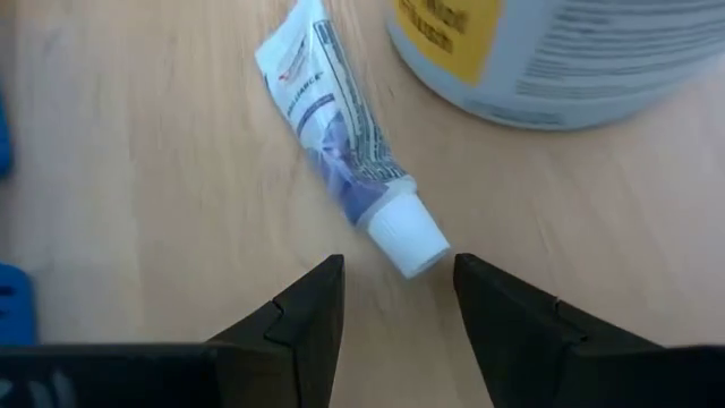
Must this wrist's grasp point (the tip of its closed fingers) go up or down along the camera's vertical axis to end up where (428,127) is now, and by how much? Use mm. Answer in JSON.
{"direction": "up", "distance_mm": 46}

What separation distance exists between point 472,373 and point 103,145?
0.15 meters

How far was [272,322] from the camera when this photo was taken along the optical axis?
65mm

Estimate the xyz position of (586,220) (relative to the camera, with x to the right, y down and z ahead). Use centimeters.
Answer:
(6.8, 0.4, 11.2)

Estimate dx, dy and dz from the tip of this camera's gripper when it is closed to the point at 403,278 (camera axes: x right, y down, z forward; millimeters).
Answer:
(2, 4, 5)

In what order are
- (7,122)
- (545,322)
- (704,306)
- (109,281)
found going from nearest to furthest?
(545,322) < (704,306) < (109,281) < (7,122)

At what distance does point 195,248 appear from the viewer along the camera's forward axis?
0.412ft

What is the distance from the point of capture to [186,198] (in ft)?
0.43

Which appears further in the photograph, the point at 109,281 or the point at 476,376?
the point at 109,281

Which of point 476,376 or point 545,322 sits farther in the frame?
point 476,376

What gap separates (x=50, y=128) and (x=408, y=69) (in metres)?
0.14

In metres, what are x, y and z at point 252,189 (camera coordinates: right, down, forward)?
(-0.039, -0.006, 0.128)

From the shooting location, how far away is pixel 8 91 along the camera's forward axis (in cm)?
15.3

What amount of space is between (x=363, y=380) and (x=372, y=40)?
4.63 inches

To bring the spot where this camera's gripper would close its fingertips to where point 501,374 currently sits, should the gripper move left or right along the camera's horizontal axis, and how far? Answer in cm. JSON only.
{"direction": "right", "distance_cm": 1.9}

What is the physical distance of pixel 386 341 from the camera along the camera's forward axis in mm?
110

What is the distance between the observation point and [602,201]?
112 millimetres

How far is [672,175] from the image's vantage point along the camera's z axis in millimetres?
111

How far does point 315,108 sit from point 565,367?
9.3 cm

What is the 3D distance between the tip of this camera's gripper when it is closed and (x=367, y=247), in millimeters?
14

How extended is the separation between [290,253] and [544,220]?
8.1cm

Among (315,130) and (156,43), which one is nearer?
(315,130)

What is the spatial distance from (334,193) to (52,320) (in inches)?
4.27

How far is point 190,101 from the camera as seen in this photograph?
0.462 feet

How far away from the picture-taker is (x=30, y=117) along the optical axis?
0.487 feet

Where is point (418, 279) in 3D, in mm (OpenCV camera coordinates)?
(17, 22, 114)

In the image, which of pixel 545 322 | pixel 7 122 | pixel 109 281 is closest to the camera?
pixel 545 322
